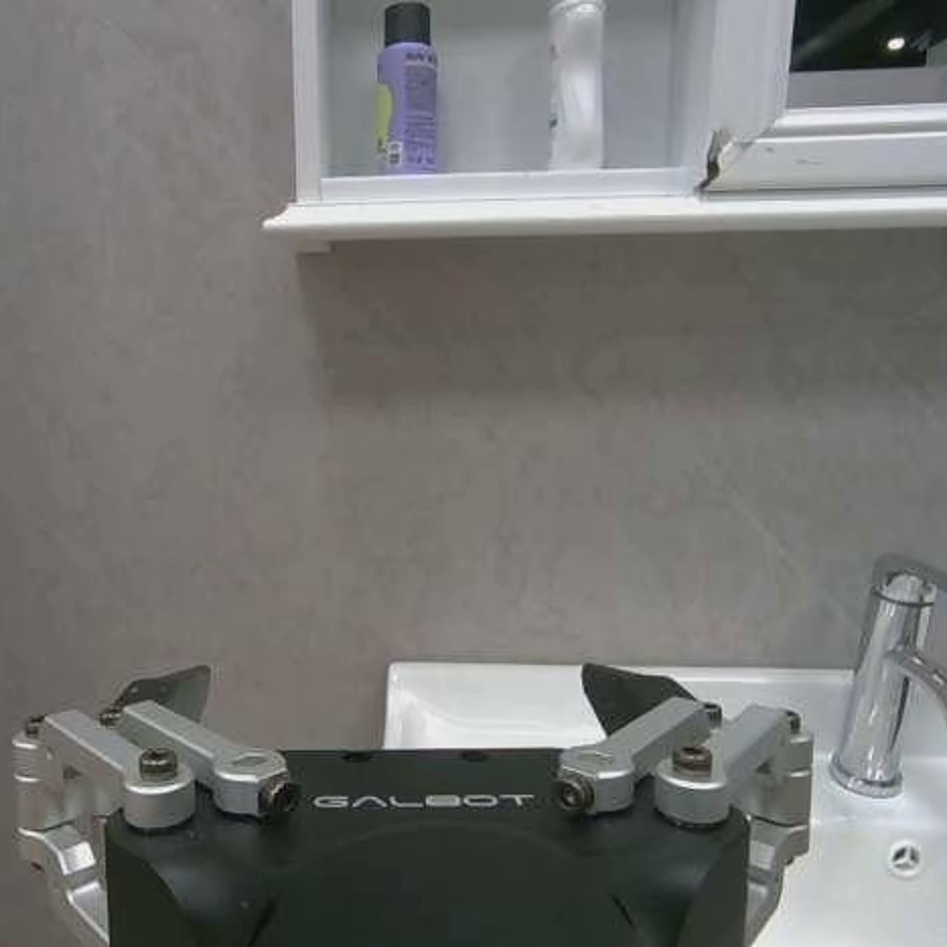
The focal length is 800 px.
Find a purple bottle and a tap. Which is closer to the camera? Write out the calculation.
Purple bottle: at (408, 61), depth ≈ 56.2 cm
Tap: at (864, 765), depth ≈ 64.2 cm
Depths: 56.2 < 64.2
Closer to the camera: purple bottle
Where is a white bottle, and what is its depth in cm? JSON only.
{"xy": [570, 126], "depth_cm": 56.5}
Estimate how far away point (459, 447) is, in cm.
69.4
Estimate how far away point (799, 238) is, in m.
0.63
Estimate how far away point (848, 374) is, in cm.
65.2
